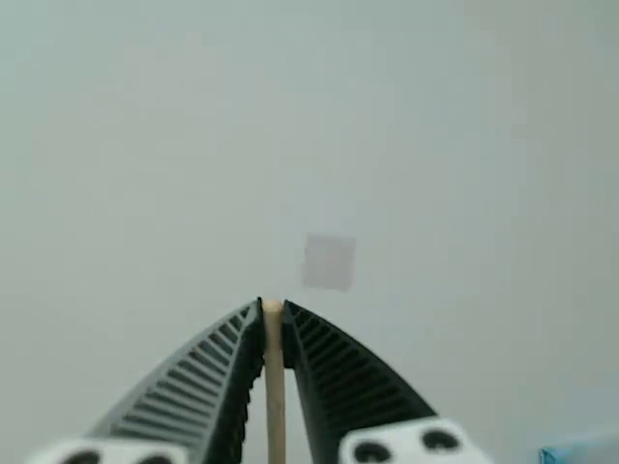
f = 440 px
1. So how far away from us is the spot at x=514, y=160 in this picture?
approximately 47.1cm
2. So which is further, the spot at x=492, y=437 or the spot at x=74, y=232?
the spot at x=492, y=437
3. What's the camera's distance to the spot at x=323, y=25?
approximately 44.1cm
4. How far away does the spot at x=513, y=113 sit from the point where this was shot?
approximately 46.7cm
5. Taking depth into account, what's the distance between the spot at x=514, y=160 and the spot at x=74, y=232?
approximately 44.6cm
6. Could you tell me how far apart the spot at x=109, y=155 and the spot at x=323, y=25 really are?
approximately 24.4cm
